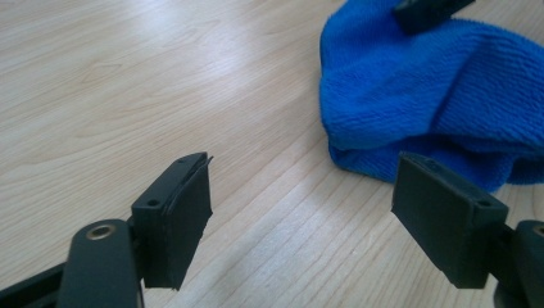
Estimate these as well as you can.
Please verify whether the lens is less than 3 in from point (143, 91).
No
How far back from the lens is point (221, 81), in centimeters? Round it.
21 cm
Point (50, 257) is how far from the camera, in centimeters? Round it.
13 cm
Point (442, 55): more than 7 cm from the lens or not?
Yes
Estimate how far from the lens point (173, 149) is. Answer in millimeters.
172 mm
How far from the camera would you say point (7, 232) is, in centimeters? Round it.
14 cm
